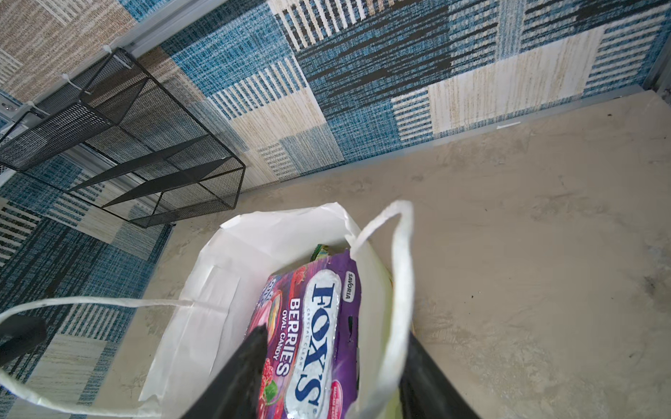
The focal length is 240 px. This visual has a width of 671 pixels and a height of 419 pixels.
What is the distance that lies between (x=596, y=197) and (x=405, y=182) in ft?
0.896

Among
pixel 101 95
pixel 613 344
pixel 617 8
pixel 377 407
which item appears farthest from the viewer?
pixel 101 95

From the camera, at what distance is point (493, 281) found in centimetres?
35.0

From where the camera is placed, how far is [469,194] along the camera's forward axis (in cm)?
43.0

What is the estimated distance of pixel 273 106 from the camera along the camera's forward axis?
511 mm

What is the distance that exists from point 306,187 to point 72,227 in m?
0.602

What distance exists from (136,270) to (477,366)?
34.43 inches

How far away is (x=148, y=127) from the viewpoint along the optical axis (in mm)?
564

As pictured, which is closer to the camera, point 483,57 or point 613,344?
point 613,344

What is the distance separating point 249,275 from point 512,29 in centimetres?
51.6

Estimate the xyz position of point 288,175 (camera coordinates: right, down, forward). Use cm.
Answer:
(-13.0, -8.9, 66.6)

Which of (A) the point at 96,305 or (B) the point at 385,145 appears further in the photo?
(A) the point at 96,305

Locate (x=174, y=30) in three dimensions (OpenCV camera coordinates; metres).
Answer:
(-0.242, -0.252, 0.354)

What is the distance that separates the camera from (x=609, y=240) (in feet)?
1.064

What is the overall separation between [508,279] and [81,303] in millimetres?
916

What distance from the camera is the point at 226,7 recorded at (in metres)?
0.372

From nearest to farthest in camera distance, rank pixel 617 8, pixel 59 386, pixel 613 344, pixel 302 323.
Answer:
pixel 302 323 → pixel 613 344 → pixel 617 8 → pixel 59 386

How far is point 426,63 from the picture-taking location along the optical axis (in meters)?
0.429

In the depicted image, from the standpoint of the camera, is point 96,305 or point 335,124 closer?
point 335,124

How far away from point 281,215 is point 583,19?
0.521 m

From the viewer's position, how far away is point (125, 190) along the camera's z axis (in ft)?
2.283

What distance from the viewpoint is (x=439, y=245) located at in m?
0.404

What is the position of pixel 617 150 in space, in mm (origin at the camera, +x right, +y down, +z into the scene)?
(425, -85, 374)
